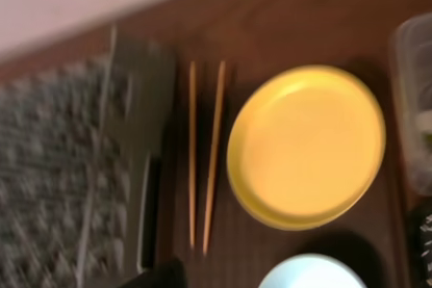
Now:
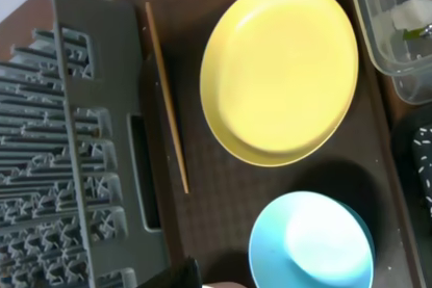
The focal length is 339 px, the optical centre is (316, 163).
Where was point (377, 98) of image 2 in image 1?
[393, 183]
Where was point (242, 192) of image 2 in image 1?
[247, 248]
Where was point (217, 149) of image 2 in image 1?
[230, 202]
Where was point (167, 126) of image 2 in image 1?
[183, 172]
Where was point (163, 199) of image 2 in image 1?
[163, 242]
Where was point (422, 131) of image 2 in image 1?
[427, 219]
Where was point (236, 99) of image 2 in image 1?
[260, 160]
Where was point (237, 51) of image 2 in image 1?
[269, 119]
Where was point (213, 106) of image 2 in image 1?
[237, 162]
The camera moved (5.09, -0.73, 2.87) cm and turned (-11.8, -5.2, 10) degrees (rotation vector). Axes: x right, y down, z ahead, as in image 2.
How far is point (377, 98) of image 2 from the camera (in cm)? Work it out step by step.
Match in image 1: (393, 183)
Lens distortion: small
Corrected for the turn = (393, 183) rotated by (11.8, 5.2, -10) degrees = (424, 96)
Shift in x = 424 - 377 = 47 px
Pixels from centre = 424 - 316 = 108 px
Depth = (focal length * move right - pixels from centre * move ahead) / shift = (339 * 5.09 - 108 * 2.87) / 47 = (1725.51 - 309.96) / 47 = 1415.55 / 47 = 30.1 cm
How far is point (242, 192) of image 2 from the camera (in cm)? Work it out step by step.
Match in image 1: (247, 248)
Lens distortion: small
Corrected for the turn = (247, 248) rotated by (11.8, 5.2, -10) degrees = (289, 184)
Shift in x = 289 - 242 = 47 px
Pixels from centre = 289 - 316 = -27 px
Depth = (focal length * move right - pixels from centre * move ahead) / shift = (339 * 5.09 - (-27) * 2.87) / 47 = (1725.51 - (-77.49)) / 47 = 1803 / 47 = 38.4 cm
